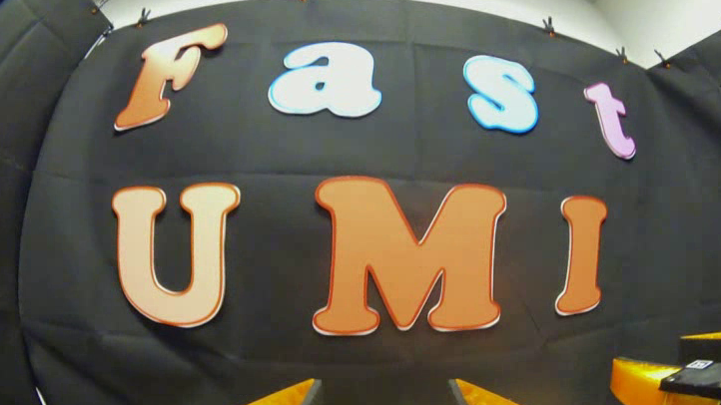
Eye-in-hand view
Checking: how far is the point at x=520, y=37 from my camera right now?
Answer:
Approximately 64.5 centimeters
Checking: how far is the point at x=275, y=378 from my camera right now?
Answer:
Approximately 47.2 centimeters
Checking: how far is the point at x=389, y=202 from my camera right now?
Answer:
Approximately 52.9 centimeters
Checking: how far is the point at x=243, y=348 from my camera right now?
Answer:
Approximately 47.8 centimeters
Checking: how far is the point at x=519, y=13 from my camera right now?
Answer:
Approximately 68.5 centimeters
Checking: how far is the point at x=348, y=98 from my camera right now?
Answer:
Approximately 56.9 centimeters
